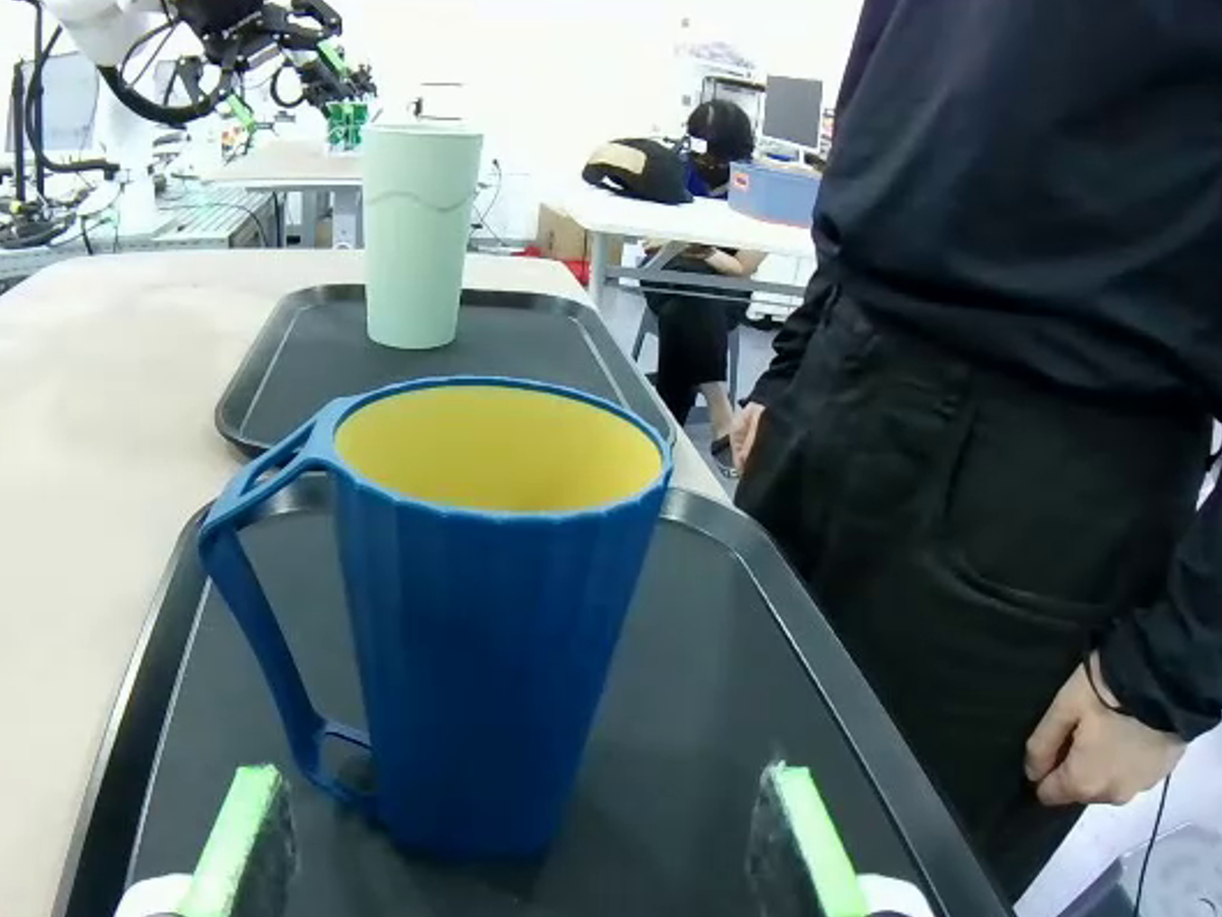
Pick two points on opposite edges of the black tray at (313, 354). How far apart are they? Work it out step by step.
Actual span ≈ 27.2 cm
Edge pixels: (239, 371), (630, 360)
Span in pixels = sqrt((630 - 239)^2 + (371 - 360)^2) = 391 px
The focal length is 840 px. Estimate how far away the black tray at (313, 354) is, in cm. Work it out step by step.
Distance from the camera = focal length * actual span / span in pixels = 840 * 27.2 / 391 = 58.4 cm
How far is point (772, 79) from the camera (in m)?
3.45
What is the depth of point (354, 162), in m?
1.73
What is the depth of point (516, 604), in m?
0.17
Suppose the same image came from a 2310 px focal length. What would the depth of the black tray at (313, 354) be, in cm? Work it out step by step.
Distance from the camera = focal length * actual span / span in pixels = 2310 * 27.2 / 391 = 160.7 cm
